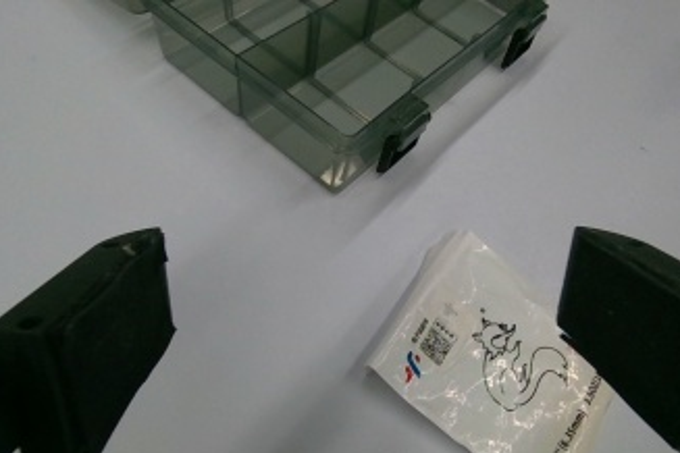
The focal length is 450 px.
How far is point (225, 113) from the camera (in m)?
0.23
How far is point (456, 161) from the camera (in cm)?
23.1
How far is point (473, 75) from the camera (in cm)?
25.9
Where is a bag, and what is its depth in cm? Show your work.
Pixel: (489, 368)
Opposite edges: (413, 295), (586, 444)
Apparent size = √((586 - 413)² + (444 - 295)²) = 228 px
Actual size ≈ 8.6 cm
Depth = focal length · actual size / apparent size = 450 · 8.6 / 228 = 17.0 cm
